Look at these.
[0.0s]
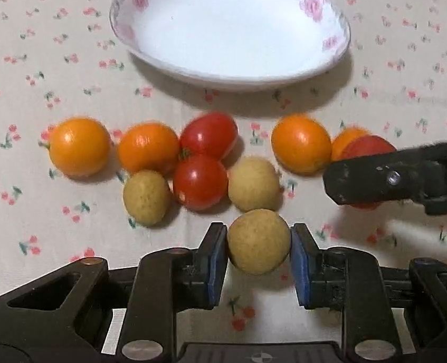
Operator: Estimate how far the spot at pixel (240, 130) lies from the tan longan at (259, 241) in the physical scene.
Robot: I get 118 mm.
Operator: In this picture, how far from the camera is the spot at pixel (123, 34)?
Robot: Somewhere near 258 mm.
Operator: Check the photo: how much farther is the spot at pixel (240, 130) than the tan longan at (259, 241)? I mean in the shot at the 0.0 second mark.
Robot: Around 103 mm, I think.
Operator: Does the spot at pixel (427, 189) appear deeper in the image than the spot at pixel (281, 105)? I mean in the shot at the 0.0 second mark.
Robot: No.
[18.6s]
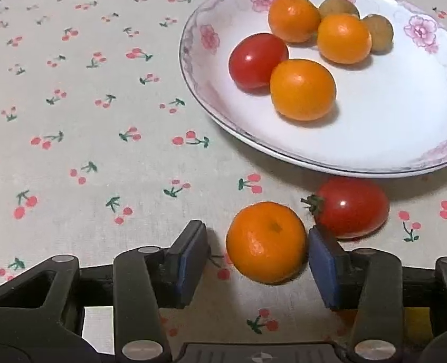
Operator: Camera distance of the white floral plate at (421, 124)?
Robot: Roughly 211 mm from the viewpoint.
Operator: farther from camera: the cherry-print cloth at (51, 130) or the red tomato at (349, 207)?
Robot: The cherry-print cloth.
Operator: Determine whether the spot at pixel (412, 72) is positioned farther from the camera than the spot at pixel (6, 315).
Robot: Yes.
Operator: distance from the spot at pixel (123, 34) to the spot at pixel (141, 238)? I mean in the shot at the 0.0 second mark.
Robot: Just about 146 mm.
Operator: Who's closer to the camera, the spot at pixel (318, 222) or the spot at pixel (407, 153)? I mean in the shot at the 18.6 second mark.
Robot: The spot at pixel (318, 222) is nearer.
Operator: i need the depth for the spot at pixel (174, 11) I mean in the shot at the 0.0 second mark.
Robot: I'd say 319 mm.
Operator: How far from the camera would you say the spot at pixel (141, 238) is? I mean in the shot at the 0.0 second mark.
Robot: Roughly 199 mm from the viewpoint.
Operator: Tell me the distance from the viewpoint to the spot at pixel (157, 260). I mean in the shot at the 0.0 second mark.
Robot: Looks like 105 mm.
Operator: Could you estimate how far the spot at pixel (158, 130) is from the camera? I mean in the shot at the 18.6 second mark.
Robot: Roughly 214 mm.
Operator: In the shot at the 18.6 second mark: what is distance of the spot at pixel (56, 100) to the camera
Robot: Approximately 226 mm.
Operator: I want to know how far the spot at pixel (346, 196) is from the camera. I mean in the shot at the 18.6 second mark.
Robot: Somewhere near 162 mm.
